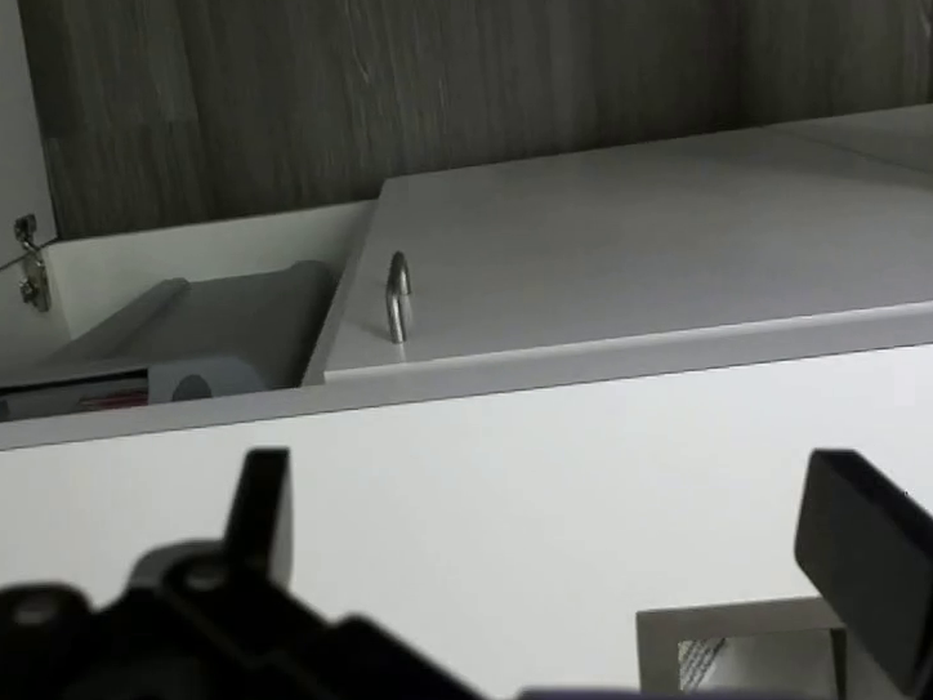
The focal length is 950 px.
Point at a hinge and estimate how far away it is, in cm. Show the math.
Pixel: (34, 286)
Edges: (24, 216), (37, 309)
Apparent size = sqrt((37 - 24)^2 + (309 - 216)^2) = 94 px
Real size ≈ 11.3 cm
Depth = focal length * real size / apparent size = 950 * 11.3 / 94 = 114.2 cm
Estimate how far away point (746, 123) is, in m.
1.241
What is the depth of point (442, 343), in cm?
53.2
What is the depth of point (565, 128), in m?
1.261
